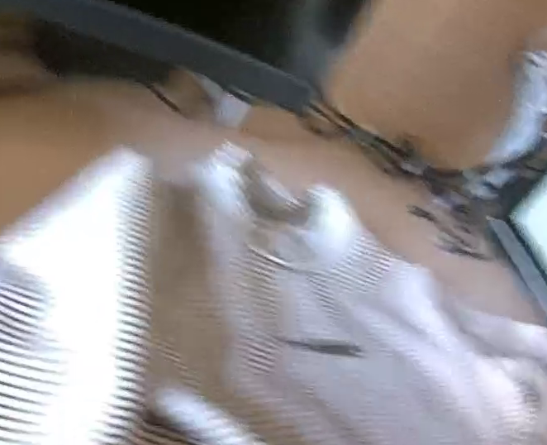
What's the distance from my viewpoint to pixel (197, 275)?
Answer: 296 mm
Which is the more faraway one, pixel (325, 427) or pixel (59, 197)?
Answer: Pixel (59, 197)
How far are pixel (292, 149) and pixel (59, 197) from each other?
Answer: 238 mm
